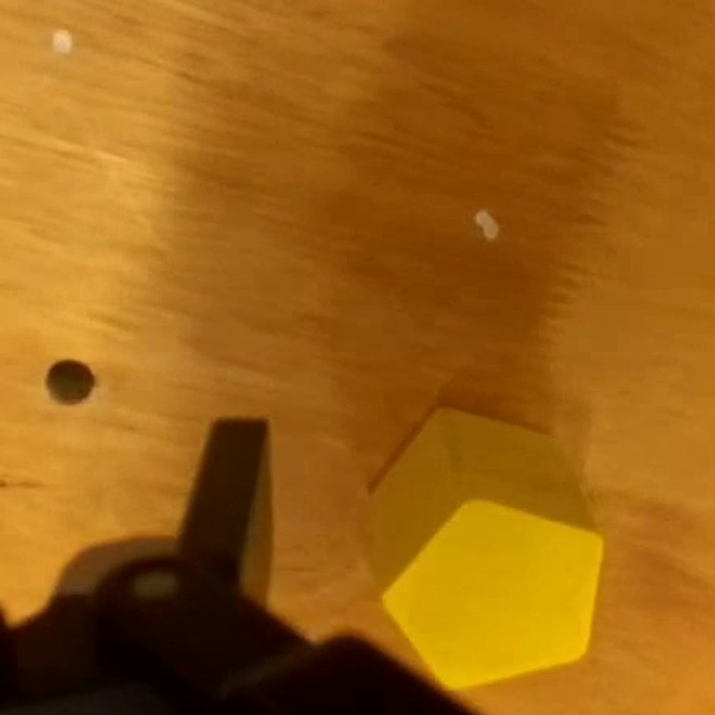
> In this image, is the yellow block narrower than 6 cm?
Yep.
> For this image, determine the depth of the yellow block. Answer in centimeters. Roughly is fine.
20 cm.
